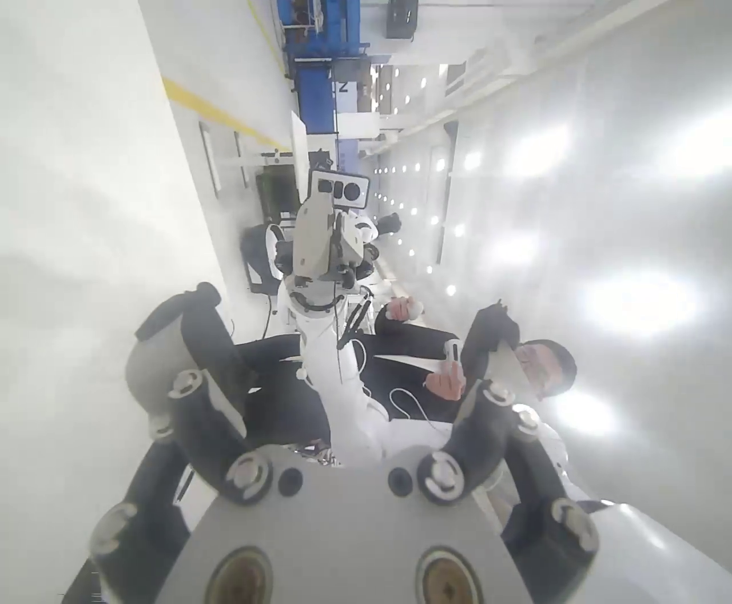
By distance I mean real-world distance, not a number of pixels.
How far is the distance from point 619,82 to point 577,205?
4.243 ft

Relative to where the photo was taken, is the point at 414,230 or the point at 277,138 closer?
the point at 277,138

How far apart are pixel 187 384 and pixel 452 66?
678.6cm

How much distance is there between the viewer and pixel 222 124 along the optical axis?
2135 millimetres

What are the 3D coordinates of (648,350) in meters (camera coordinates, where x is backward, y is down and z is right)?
(-2.742, 0.539, 3.194)

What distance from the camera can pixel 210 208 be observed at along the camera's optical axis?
186.5 cm

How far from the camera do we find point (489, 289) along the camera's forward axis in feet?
15.426

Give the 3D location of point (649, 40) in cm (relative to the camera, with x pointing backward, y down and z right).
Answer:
(-259.6, -264.7, 303.5)

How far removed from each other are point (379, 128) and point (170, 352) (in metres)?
6.655

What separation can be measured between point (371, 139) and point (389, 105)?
0.801 meters

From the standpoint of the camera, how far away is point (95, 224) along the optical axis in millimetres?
276

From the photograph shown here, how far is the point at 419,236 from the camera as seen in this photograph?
253.59 inches

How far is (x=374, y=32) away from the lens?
4.201m

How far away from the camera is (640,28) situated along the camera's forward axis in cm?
265.5

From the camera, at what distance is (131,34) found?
13.52 inches

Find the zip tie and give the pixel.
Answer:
(354, 320)

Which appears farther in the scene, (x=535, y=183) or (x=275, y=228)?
(x=535, y=183)

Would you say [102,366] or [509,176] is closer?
[102,366]
